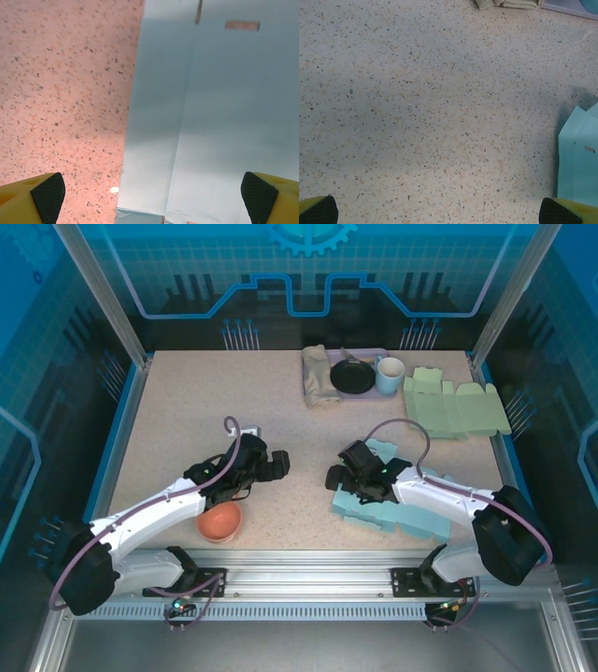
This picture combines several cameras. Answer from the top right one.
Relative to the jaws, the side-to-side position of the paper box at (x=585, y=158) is 8.2 inches right.
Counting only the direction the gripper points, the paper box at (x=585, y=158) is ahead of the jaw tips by 7.3 inches.
